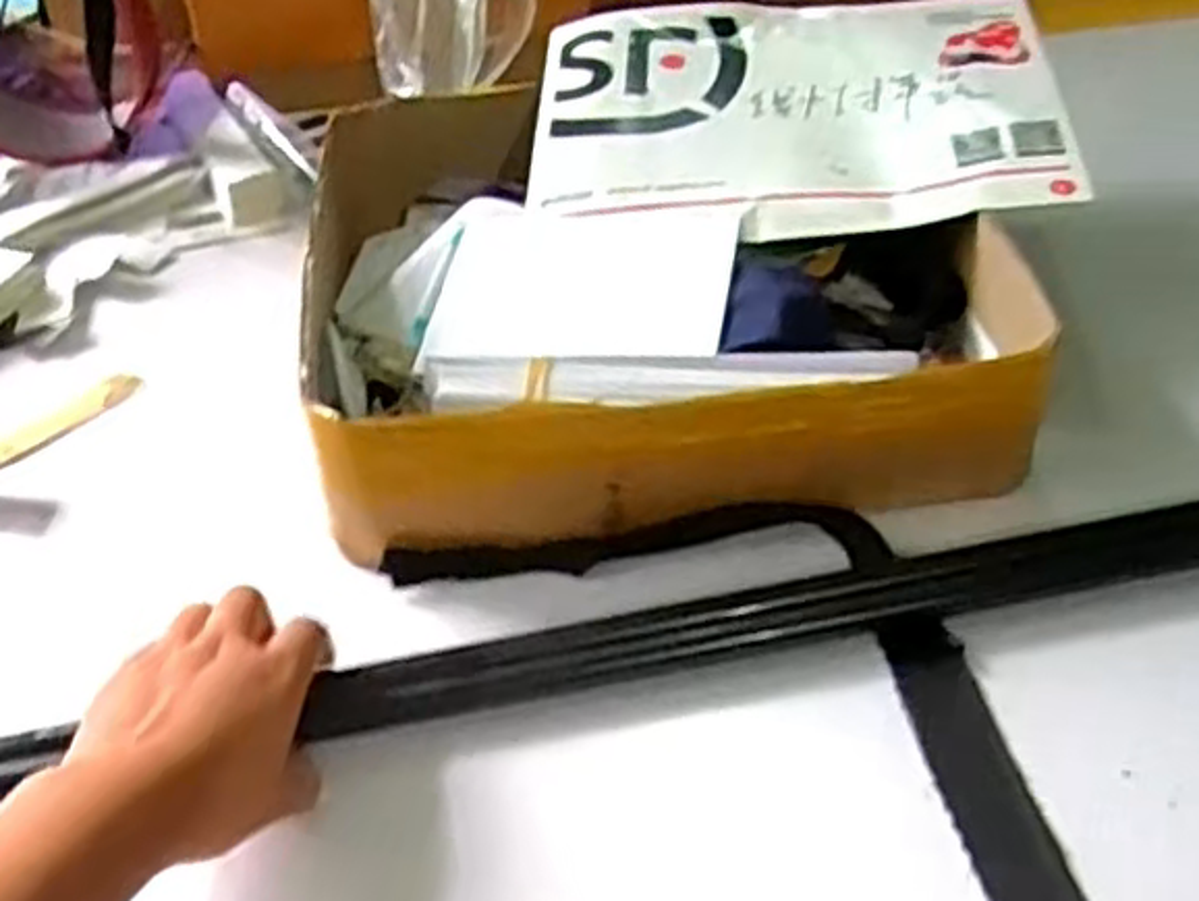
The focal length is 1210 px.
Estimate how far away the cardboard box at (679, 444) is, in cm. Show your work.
Edges: (298, 395), (1054, 312)
Physical size ≈ 44.6 cm
Size in the image = √((1054 − 298)² + (395 − 312)²) = 761 px
Distance from the camera = focal length × physical size ÷ size in the image = 1210 × 44.6 ÷ 761 = 70.9 cm
